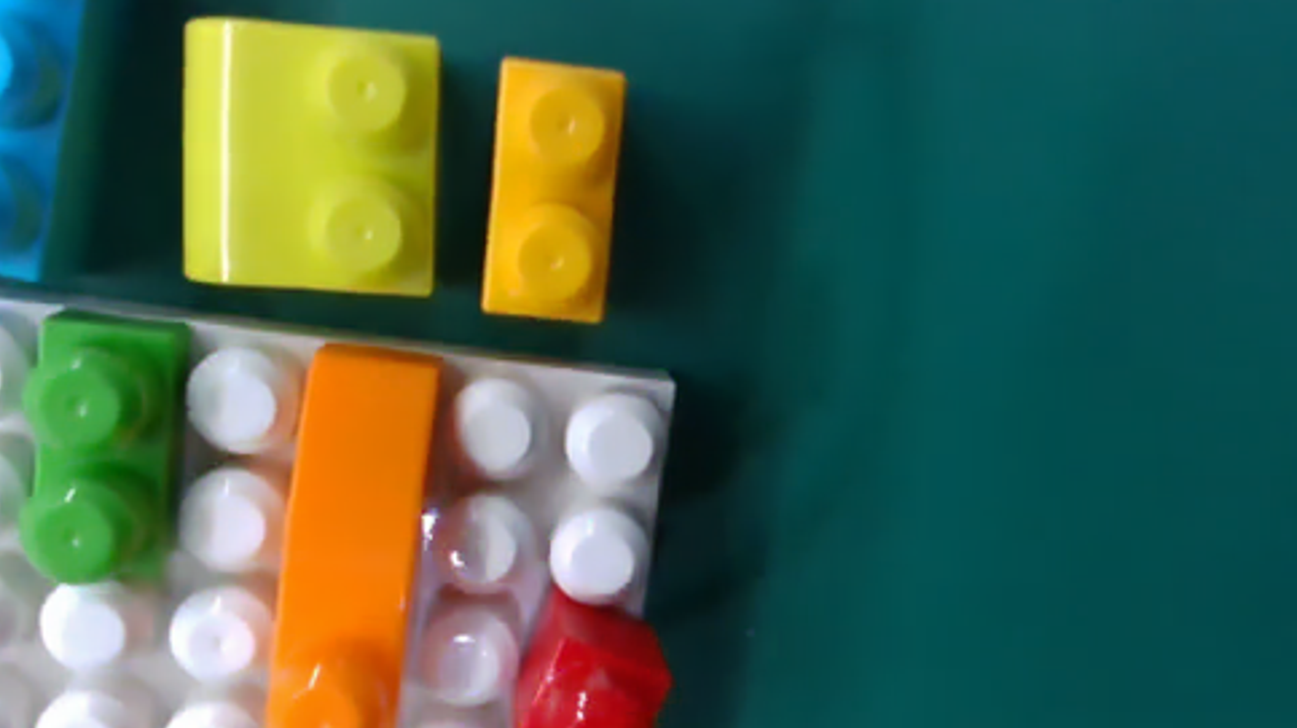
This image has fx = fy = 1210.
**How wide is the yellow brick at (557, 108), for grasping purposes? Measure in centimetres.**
3.0

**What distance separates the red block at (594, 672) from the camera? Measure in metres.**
0.308

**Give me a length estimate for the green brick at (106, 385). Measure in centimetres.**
6.4

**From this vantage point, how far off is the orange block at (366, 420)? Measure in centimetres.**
30.3

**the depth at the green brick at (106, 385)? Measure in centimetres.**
28.5

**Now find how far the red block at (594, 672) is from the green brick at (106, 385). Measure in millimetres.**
137

